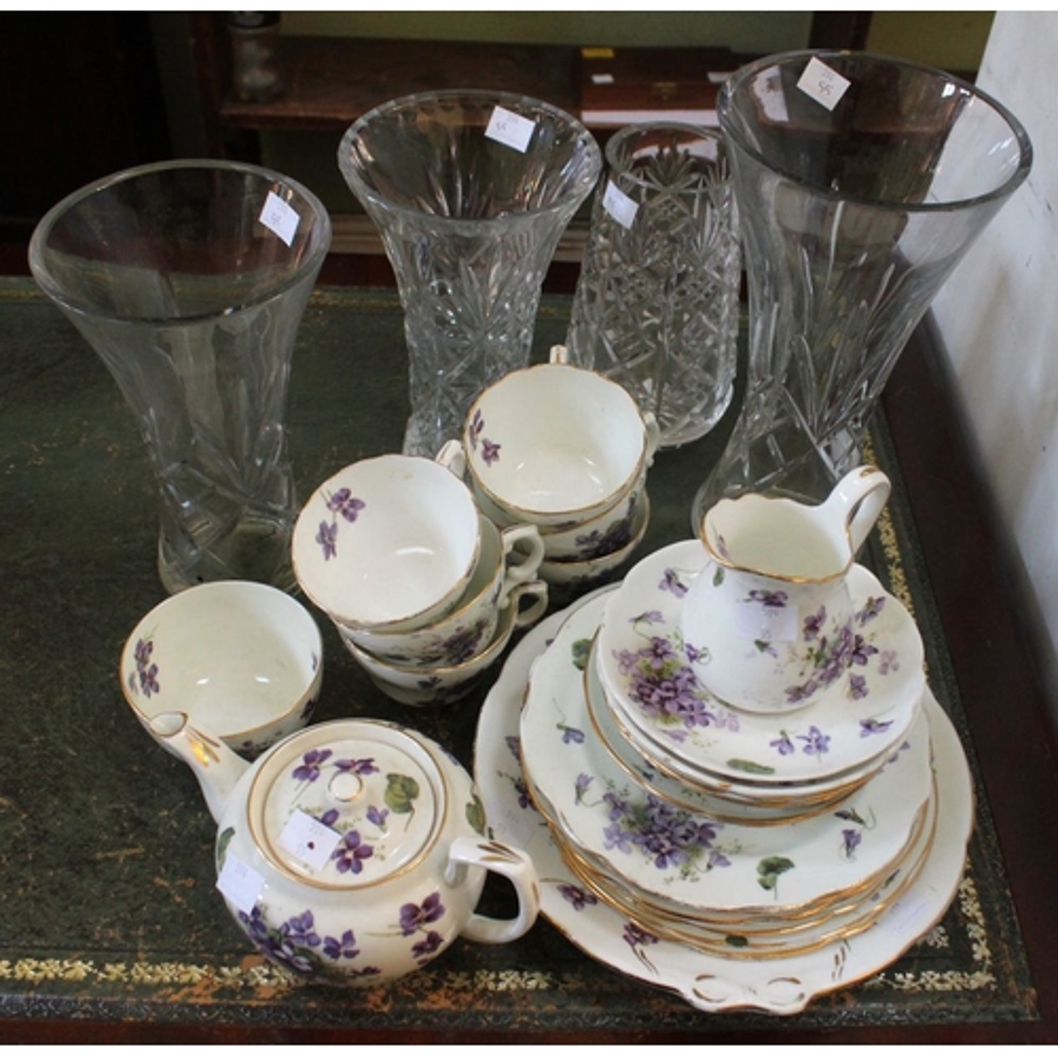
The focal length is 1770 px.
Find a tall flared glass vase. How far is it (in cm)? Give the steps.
Position in the image: (845, 246)
Edge pixels: (769, 491), (900, 64)
Size in pixels = sqrt((900 - 769)^2 + (491 - 64)^2) = 447 px
Actual size: about 22.0 cm
Depth = focal length * actual size / size in pixels = 1770 * 22.0 / 447 = 87.1 cm
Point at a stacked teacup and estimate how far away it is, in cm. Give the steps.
Position in the image: (417, 574)
Edge pixels: (333, 477), (494, 661)
Size in pixels = sqrt((494 - 333)^2 + (661 - 477)^2) = 244 px
Actual size: about 11.8 cm
Depth = focal length * actual size / size in pixels = 1770 * 11.8 / 244 = 85.6 cm
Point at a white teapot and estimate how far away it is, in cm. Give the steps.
Position in the image: (350, 849)
Edge pixels: (151, 726), (532, 925)
Size in pixels = sqrt((532 - 151)^2 + (925 - 726)^2) = 430 px
Actual size: about 17.3 cm
Depth = focal length * actual size / size in pixels = 1770 * 17.3 / 430 = 71.2 cm
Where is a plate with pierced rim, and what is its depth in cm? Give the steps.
Position in the image: (678, 957)
Edge pixels: (487, 813), (927, 932)
Size in pixels = sqrt((927 - 487)^2 + (932 - 813)^2) = 456 px
Actual size: about 19.4 cm
Depth = focal length * actual size / size in pixels = 1770 * 19.4 / 456 = 75.3 cm
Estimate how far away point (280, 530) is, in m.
0.926
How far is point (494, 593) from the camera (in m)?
0.815
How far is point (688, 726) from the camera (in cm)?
74.5
